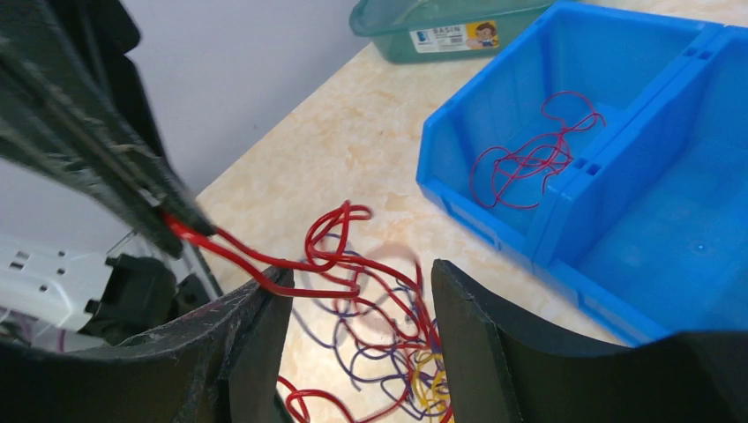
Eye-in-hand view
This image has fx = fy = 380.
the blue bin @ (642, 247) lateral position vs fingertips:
right 24.5 cm
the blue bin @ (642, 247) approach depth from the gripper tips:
11.5 cm
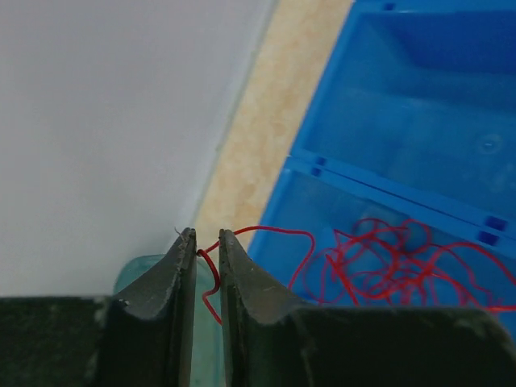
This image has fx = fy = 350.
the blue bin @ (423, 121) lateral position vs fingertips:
right 22.5 cm
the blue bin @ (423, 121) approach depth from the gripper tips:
20.8 cm
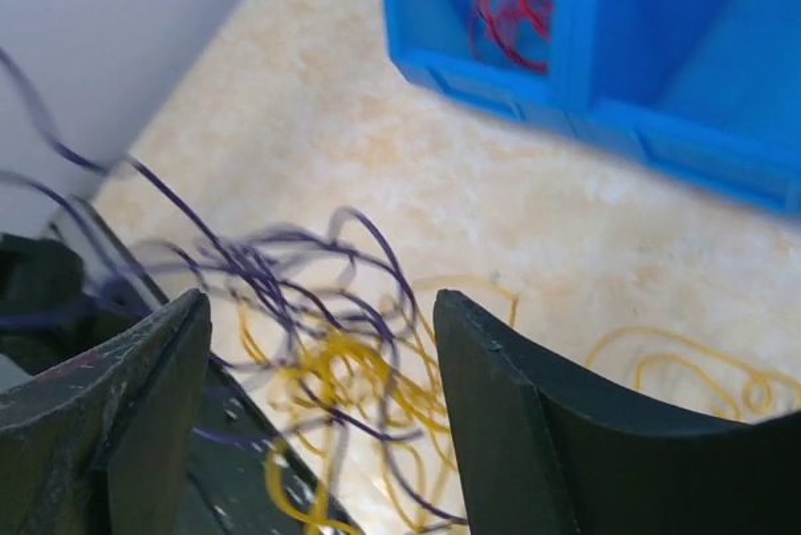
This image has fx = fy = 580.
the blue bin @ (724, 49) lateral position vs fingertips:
right 23.2 cm
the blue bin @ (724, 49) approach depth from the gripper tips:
21.2 cm
